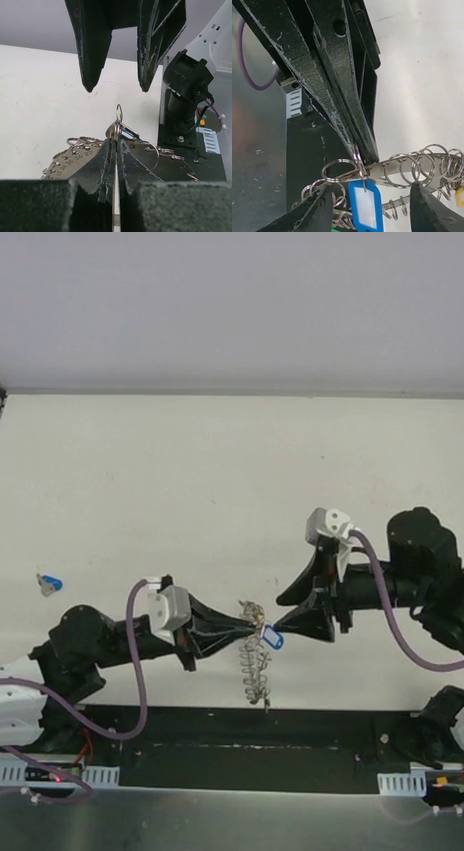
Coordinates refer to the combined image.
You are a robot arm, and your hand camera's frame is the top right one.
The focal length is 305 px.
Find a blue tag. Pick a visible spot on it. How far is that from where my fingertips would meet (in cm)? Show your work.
Where the fingertips would meet: pixel (371, 190), depth ≈ 14.9 cm
Blue tag: pixel (365, 208), depth ≈ 18.2 cm
Ahead = object depth − fingertip depth = 18.2 − 14.9 = 3.3 cm
Right of the fingertips ≈ -0.4 cm
Down from the fingertips ≈ 1.5 cm
Distance = √(ahead² + right² + down²) = √(3.3² + (-0.4)² + 1.5²) = 3.6 cm
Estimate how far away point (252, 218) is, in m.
0.451
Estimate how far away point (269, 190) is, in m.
0.461
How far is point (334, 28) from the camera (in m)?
0.171
